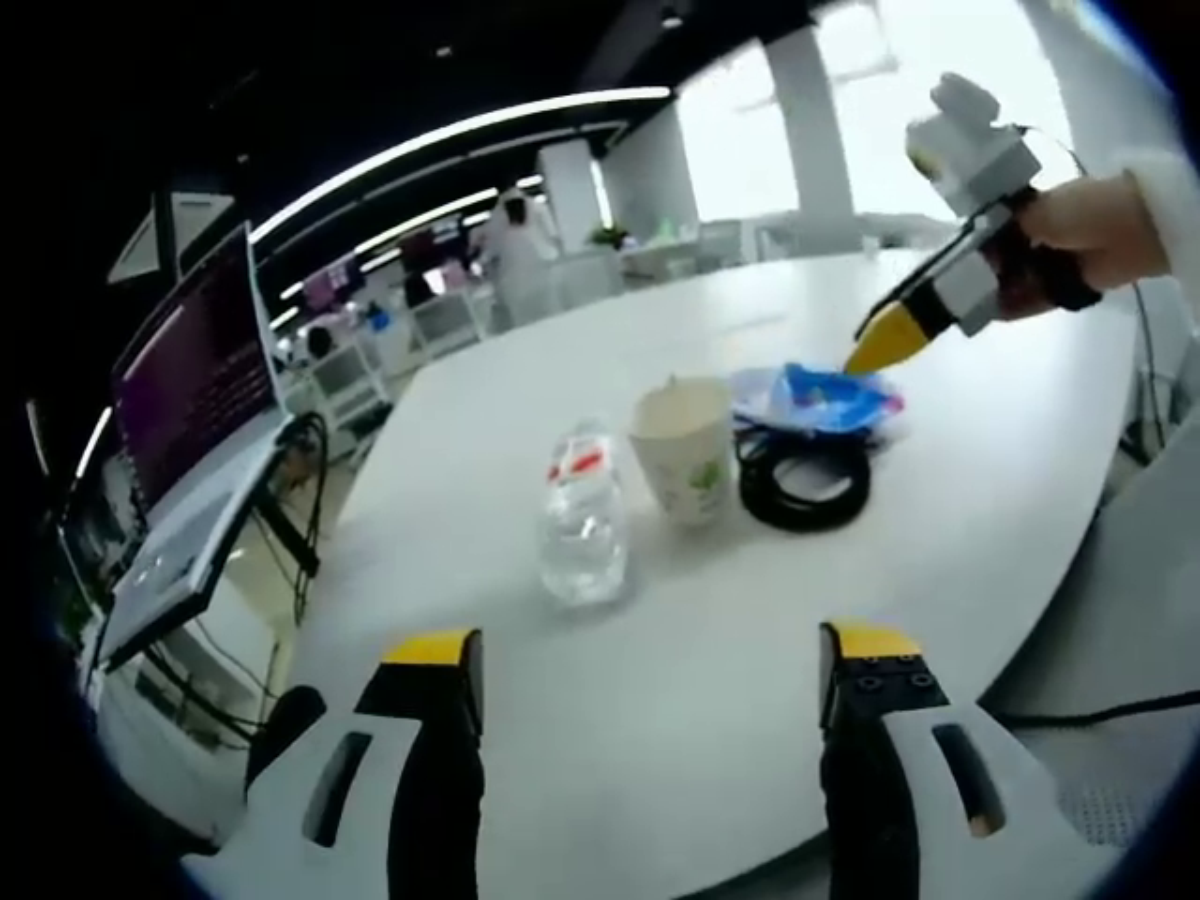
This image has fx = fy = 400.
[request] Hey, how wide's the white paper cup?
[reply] Approx. 0.057m
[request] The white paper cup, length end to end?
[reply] Approx. 0.101m
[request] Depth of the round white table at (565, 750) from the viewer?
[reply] Approx. 0.158m
